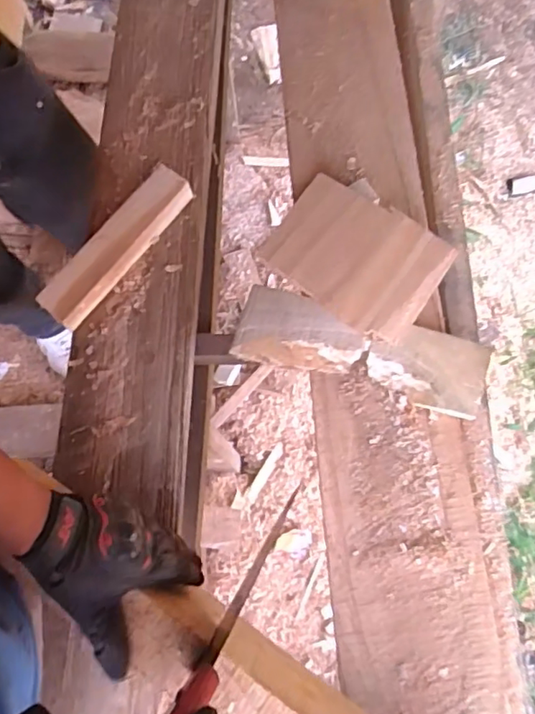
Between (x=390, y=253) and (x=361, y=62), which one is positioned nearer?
(x=390, y=253)

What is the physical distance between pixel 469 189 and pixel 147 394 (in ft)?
5.07

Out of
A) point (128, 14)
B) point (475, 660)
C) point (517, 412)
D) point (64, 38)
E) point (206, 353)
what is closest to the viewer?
point (475, 660)

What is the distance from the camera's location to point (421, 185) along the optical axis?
742mm

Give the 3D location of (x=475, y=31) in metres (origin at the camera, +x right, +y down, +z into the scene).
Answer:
(0.718, -1.123, 1.952)

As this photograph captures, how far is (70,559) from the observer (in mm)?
473

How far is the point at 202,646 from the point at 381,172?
584mm

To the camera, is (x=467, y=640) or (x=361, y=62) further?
(x=361, y=62)

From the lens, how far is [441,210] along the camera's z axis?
0.76 metres

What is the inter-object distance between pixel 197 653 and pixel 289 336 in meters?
0.34

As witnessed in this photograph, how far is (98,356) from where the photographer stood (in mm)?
705

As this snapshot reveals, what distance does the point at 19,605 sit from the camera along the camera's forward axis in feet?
1.72

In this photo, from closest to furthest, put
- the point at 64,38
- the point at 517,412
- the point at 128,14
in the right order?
the point at 128,14 < the point at 64,38 < the point at 517,412

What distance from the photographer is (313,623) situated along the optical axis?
1.37m

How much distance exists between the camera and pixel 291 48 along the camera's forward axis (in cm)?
79.6

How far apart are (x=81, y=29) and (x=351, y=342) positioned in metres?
1.38

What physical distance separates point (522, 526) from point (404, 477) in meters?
1.32

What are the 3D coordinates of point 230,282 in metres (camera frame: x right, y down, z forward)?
(-0.089, -0.180, 1.379)

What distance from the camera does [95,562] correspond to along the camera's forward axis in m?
0.49

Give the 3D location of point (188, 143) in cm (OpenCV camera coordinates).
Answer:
(-10.9, -29.6, 78.4)

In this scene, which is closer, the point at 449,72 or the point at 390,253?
the point at 390,253

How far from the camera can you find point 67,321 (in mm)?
694

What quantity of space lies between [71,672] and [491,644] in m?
0.45
